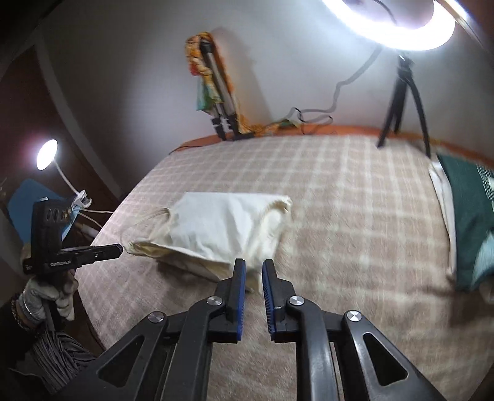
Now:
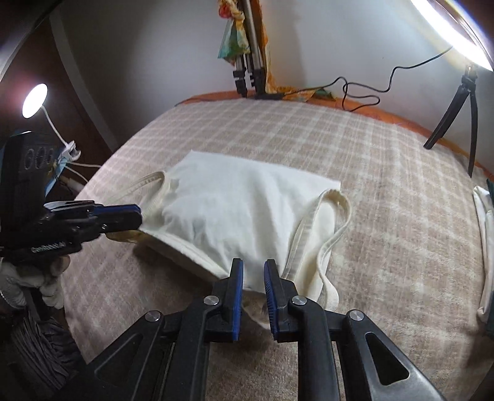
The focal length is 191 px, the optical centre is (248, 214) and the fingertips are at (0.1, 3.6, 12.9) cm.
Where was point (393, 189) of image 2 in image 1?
[337, 191]
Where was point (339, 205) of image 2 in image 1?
[287, 211]
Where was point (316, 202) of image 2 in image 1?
[266, 212]
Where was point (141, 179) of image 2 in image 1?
[150, 217]
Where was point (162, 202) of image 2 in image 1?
[169, 229]
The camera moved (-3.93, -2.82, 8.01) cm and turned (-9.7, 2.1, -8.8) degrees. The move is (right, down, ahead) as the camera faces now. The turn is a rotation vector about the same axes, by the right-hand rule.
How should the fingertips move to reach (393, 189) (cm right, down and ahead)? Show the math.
Match in image 1: (337, 191)
Lens distortion: too large to triangulate
Depth ≈ 17.2 cm
Right of the camera ≈ 16.7 cm
Down from the camera ≈ -2.9 cm
Offset = (right, down, depth) - fingertips = (16.7, -2.9, 17.2) - (0.1, 3.6, 12.9) = (16.6, -6.5, 4.3) cm
Is that point where the fingertips would close? no
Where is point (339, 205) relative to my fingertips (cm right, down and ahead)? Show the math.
Match in image 1: (287, 211)
Lens distortion: too large to triangulate
Depth ≈ 16.1 cm
Right of the camera ≈ 8.3 cm
Down from the camera ≈ -0.8 cm
Offset = (right, down, depth) - fingertips = (8.3, -0.8, 16.1) - (0.1, 3.6, 12.9) = (8.2, -4.4, 3.2) cm
Is that point where the fingertips would close? no
